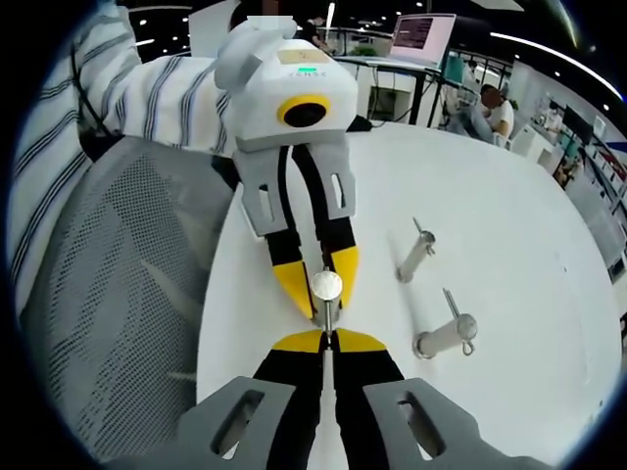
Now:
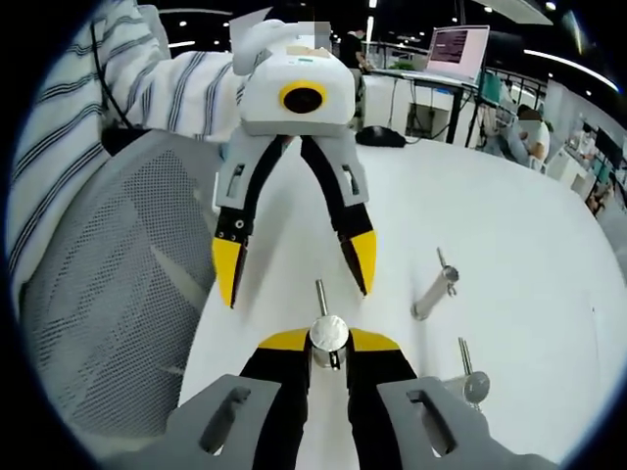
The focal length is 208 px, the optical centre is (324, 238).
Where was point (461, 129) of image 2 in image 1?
[424, 110]
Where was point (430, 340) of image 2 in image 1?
[416, 299]
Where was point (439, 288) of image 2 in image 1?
[419, 250]
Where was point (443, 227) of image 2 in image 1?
[414, 202]
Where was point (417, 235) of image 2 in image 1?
[391, 210]
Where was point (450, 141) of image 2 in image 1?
[413, 122]
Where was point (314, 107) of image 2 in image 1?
moved
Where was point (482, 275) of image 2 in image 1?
[454, 241]
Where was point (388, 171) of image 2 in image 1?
[358, 154]
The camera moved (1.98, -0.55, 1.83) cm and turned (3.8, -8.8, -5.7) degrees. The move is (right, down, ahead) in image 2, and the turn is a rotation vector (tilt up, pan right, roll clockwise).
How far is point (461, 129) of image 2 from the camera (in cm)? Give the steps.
Match in image 1: (424, 110)
Lens distortion: too large to triangulate
Depth by eye ≈ 142.6 cm
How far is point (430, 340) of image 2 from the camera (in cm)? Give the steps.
Match in image 1: (416, 299)
Lens distortion: too large to triangulate
Depth by eye ≈ 14.3 cm
